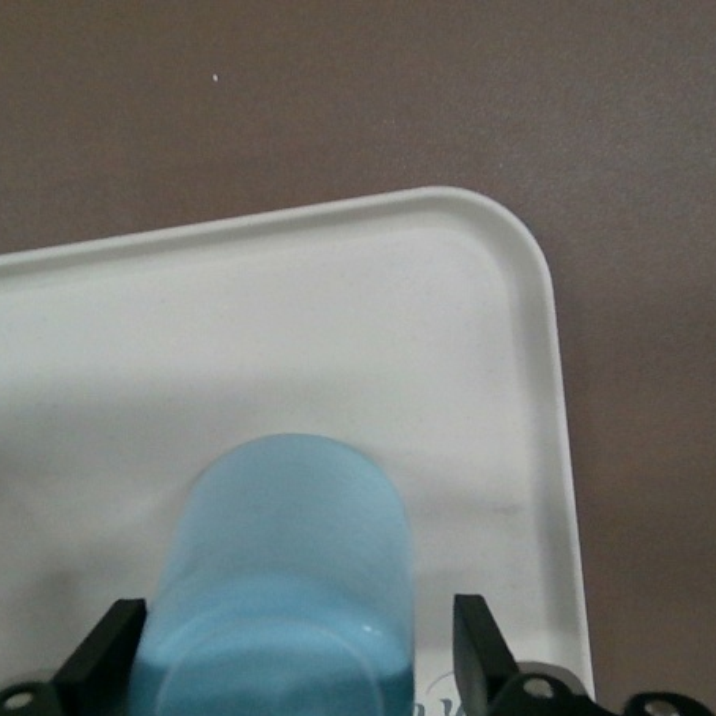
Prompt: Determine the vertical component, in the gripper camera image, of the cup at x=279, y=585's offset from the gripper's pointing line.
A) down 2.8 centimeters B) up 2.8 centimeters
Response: B

